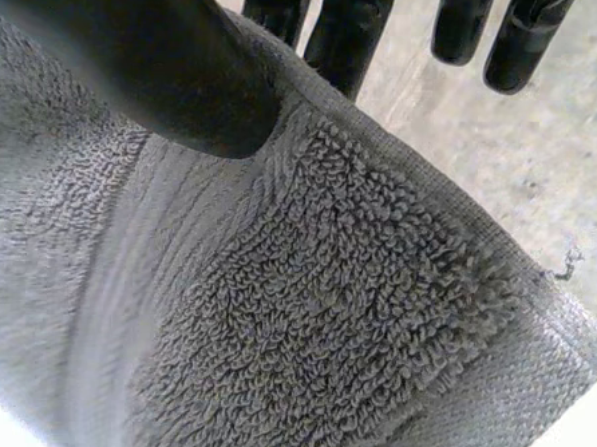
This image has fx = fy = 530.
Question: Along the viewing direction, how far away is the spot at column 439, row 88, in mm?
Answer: The camera is 677mm from the spot at column 439, row 88.

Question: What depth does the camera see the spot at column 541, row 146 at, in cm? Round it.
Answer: 61cm from the camera.

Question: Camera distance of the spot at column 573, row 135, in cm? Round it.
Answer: Close to 59cm.

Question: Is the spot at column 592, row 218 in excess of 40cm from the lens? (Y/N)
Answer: Y

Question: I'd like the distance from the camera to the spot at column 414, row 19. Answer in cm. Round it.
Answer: Approximately 68cm.

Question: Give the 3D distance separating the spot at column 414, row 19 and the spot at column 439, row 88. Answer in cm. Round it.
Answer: It's about 10cm.

